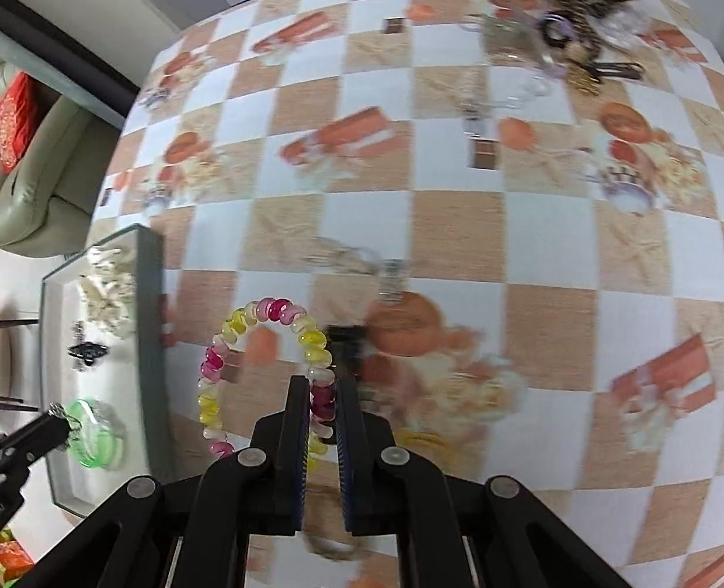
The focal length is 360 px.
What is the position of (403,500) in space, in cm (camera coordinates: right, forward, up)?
(1.0, 6.6, -4.3)

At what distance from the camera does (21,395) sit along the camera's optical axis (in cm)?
124.3

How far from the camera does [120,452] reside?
27.3cm

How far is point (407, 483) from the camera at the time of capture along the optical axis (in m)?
0.067

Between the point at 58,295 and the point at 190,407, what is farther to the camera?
the point at 58,295

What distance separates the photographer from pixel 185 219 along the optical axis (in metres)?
0.309

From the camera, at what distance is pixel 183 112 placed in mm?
349

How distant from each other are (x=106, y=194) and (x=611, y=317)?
53.7 centimetres

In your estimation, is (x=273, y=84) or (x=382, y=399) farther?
(x=273, y=84)

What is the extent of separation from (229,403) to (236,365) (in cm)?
3.1

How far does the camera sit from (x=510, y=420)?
0.201 metres

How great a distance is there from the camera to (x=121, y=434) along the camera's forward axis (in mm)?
276

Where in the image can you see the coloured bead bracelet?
[265,359]

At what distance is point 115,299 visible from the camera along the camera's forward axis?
27.5cm

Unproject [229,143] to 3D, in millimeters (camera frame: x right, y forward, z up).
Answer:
(-126, 313, 149)

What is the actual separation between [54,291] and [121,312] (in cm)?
18.9

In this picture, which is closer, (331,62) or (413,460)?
(413,460)

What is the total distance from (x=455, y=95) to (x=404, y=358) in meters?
0.210
